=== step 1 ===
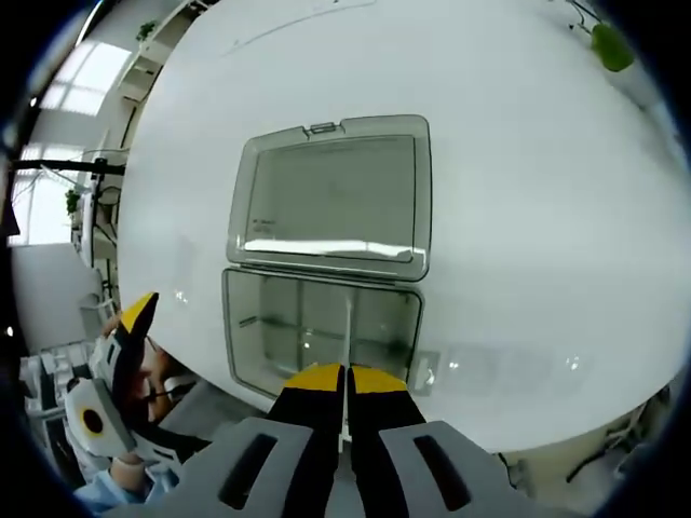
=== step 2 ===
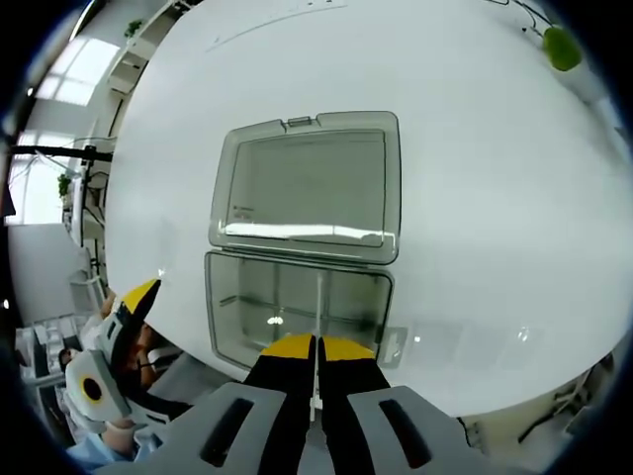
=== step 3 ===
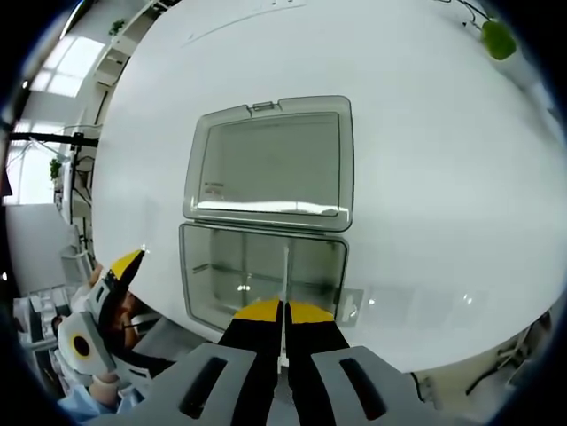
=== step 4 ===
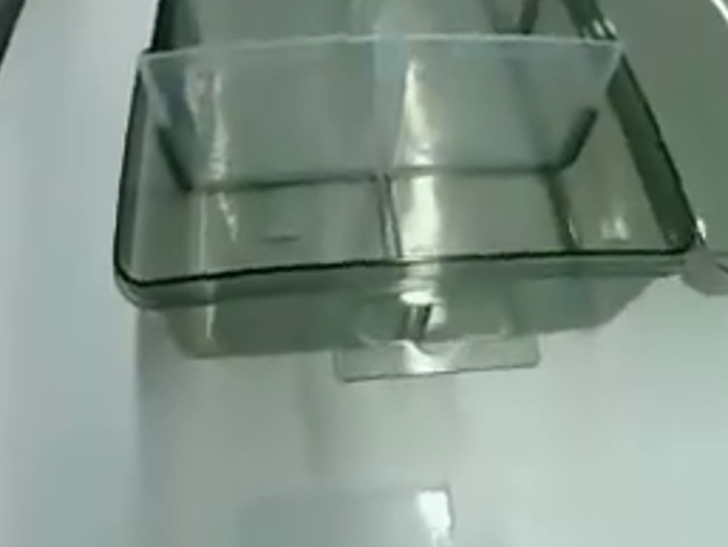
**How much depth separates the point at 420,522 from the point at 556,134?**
3.1 cm

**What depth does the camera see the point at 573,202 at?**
15.8 cm

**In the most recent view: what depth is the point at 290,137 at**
15.3 cm

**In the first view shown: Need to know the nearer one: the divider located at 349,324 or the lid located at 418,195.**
the lid

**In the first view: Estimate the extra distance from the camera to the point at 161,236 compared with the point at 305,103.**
10.2 cm

